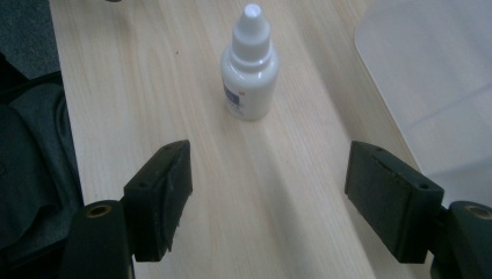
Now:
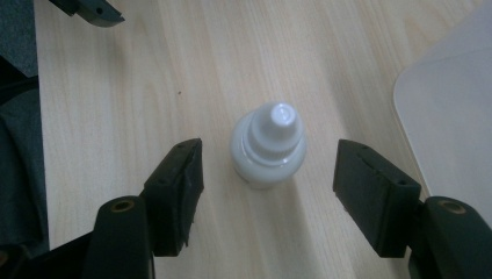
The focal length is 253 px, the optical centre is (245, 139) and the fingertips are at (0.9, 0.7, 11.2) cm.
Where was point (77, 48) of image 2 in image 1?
[87, 24]
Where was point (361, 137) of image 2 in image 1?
[331, 74]
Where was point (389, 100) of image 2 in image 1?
[351, 44]
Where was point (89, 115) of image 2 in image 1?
[104, 77]
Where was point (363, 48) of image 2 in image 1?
[326, 5]
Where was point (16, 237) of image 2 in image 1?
[40, 201]
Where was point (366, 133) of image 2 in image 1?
[334, 70]
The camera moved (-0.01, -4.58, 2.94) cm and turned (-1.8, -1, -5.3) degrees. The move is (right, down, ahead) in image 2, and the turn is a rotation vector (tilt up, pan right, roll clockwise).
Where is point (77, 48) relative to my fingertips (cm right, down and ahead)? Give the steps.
In image 1: (87, 24)
Lens distortion: small
With the camera's turn undone = (87, 24) rotated by (1.8, 1, 5.3) degrees = (102, 1)
Parallax in y = 1 - 48 = -47 px
Pixels from centre = 1 - 139 = -138 px
Depth = (focal length * move down - pixels from centre * move ahead) / parallax = (253 * (-4.58) - (-138) * 2.94) / (-47) = (-1158.74 - (-405.72)) / (-47) = -753.02 / (-47) = 16.0 cm
Right of the camera ≈ -10.8 cm
Down from the camera ≈ -5.8 cm
From the fingertips = (right, down, depth) - fingertips = (-10.8, -5.8, 16.0) - (0.9, 0.7, 11.2) = (-11.7, -6.5, 4.8) cm
Would closing now pinch that exact spot? no
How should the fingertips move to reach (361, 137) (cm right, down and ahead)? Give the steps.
In image 1: (331, 74)
Lens distortion: small
With the camera's turn undone = (331, 74) rotated by (1.8, 1, 5.3) degrees = (343, 74)
Parallax in y = 74 - 137 = -63 px
Pixels from centre = 74 - 139 = -65 px
Depth = (focal length * move down - pixels from centre * move ahead) / parallax = (253 * (-4.58) - (-65) * 2.94) / (-63) = (-1158.74 - (-191.1)) / (-63) = -967.64 / (-63) = 15.4 cm
Right of the camera = (x - centre x) * depth / focal length = (361 - 245) * 15.4 / 253 = 7.1 cm
Down from the camera = (y - centre y) * depth / focal length = (137 - 139) * 15.4 / 253 = -0.1 cm
From the fingertips = (right, down, depth) - fingertips = (7.1, -0.1, 15.4) - (0.9, 0.7, 11.2) = (6.2, -0.8, 4.2) cm
Would closing now pinch that exact spot? no
